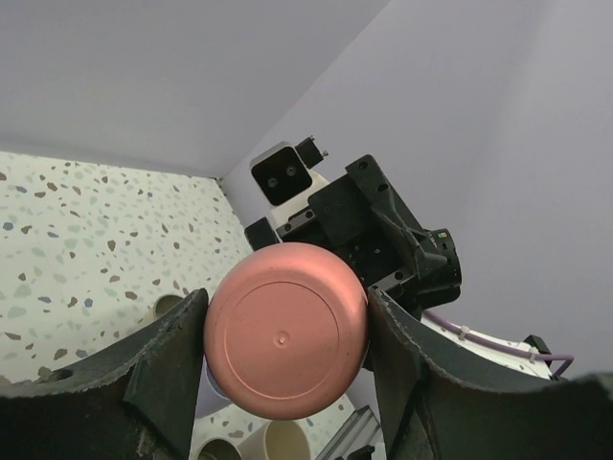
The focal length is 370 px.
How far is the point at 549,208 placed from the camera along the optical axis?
27.95 inches

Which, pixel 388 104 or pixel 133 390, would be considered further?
pixel 388 104

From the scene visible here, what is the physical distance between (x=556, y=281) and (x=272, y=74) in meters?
0.736

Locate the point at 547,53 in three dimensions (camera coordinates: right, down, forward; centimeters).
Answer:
(44.7, -34.3, 70.3)

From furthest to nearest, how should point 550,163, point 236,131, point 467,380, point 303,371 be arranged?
point 236,131 → point 550,163 → point 303,371 → point 467,380

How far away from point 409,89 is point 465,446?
2.883ft

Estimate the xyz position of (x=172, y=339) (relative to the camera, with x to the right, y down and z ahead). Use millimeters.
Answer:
(-38, 29, 102)

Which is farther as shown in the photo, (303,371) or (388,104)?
(388,104)

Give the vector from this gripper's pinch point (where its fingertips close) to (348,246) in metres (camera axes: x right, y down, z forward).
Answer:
(0.035, -0.014, 0.137)

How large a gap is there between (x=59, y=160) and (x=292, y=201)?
58.6cm

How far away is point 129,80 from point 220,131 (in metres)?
0.281

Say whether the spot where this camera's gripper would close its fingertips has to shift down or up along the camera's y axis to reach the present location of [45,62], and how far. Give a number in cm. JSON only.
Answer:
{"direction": "up", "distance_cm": 27.9}

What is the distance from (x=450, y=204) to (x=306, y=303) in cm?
74.7

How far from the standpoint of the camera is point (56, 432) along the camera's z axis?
0.056m

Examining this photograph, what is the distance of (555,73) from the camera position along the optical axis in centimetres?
69.8

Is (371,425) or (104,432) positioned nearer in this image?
(104,432)

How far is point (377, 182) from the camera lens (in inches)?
10.62

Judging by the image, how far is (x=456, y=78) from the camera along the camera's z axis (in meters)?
0.788

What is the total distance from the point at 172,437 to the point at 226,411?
57.6 centimetres

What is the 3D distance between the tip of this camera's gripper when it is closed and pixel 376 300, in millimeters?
35

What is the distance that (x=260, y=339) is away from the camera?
4.87 inches

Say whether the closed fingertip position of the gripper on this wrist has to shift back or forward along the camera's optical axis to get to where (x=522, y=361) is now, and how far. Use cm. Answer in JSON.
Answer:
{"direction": "forward", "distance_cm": 27.3}

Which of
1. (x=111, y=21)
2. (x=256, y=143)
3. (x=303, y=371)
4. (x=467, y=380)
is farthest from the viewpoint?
(x=256, y=143)

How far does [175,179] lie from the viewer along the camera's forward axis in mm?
913

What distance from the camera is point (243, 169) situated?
1075 millimetres

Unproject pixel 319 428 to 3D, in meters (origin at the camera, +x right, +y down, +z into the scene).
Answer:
(0.014, 0.395, 0.749)

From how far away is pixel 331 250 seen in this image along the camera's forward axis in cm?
29.3
